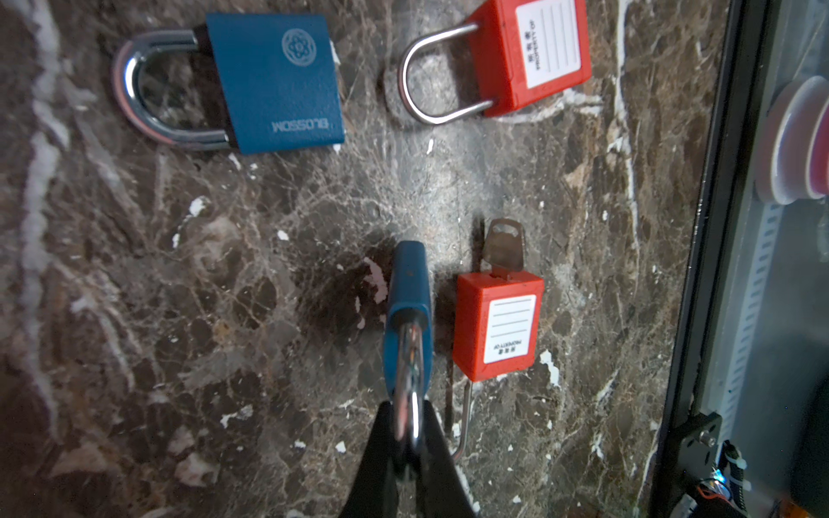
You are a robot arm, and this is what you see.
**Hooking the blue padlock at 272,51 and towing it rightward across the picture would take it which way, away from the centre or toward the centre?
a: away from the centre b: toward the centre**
b

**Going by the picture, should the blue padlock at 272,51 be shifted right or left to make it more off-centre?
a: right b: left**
b

